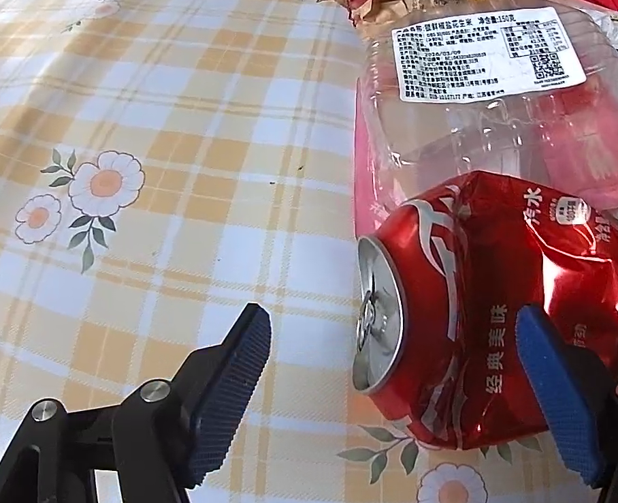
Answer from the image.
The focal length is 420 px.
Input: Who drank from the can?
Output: Can't tell from the photo.
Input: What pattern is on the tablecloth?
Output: It has a yellow and white plaid pattern with flowers and leaves.
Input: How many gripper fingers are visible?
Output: Two gripper fingers are visible.
Input: Order pixel (x=256, y=248) and pixel (x=478, y=259) by distance to the camera: which is closest? Return JSON.
Output: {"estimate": "pixel (x=478, y=259)"}
Input: Which of pixel (x=107, y=240) and the crushed red can seen at (x=496, y=309) is at the front, depth-wise? Return JSON.
Output: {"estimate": "crushed red can seen at (x=496, y=309)"}
